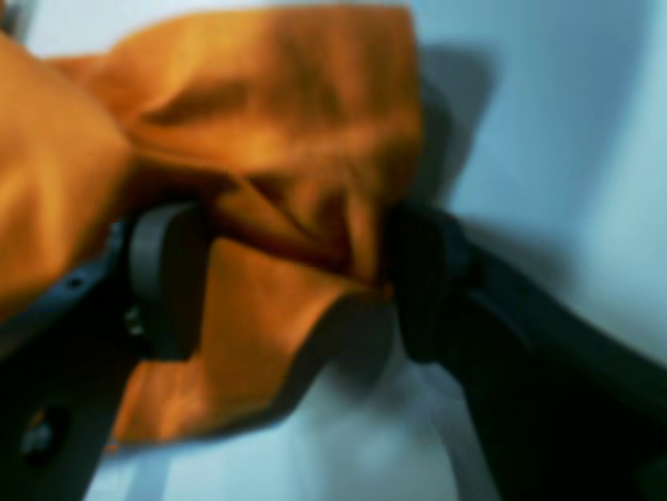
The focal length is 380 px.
Measure the straight-line distance from the surface at (212, 476) to the surface at (608, 144). In inches, please. Leave out the unit.
Answer:
6.0
Depth-wise, how much farther is the surface at (383, 480) than the surface at (69, 383) (inches)? Leave out the unit.
Answer:
1.8
The surface at (388, 423) — depth (inches)? Leave out the unit.
Answer:
4.4
In this picture, how far from the camera is the surface at (364, 319) (inches)? Leave out the unit.
Answer:
4.4
How far would I have to move to get from the surface at (364, 319) to the surface at (593, 241) in a straight line (inches)? Leave out the unit.
Answer:
2.5
What's the depth to the surface at (593, 241) (inches)? Leave out the unit.
Answer:
4.3
